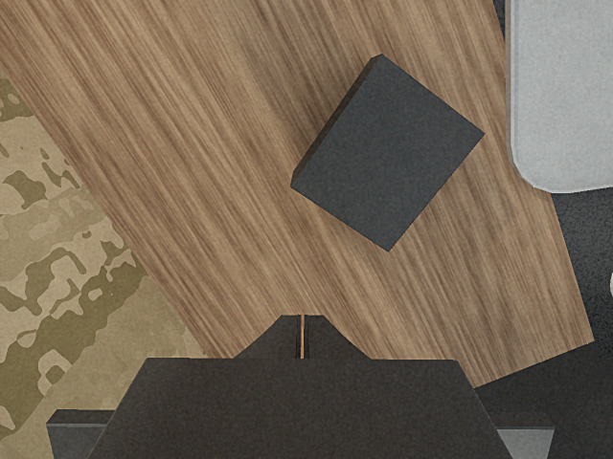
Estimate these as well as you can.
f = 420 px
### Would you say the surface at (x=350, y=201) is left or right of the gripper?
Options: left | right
right

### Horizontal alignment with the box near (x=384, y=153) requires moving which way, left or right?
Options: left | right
right

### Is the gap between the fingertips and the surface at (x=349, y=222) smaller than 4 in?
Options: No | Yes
No

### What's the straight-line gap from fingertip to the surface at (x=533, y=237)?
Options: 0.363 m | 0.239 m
0.363 m

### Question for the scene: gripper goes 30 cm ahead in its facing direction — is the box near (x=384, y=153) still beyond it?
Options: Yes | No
No

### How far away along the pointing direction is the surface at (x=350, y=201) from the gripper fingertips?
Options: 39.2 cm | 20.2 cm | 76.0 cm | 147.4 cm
20.2 cm

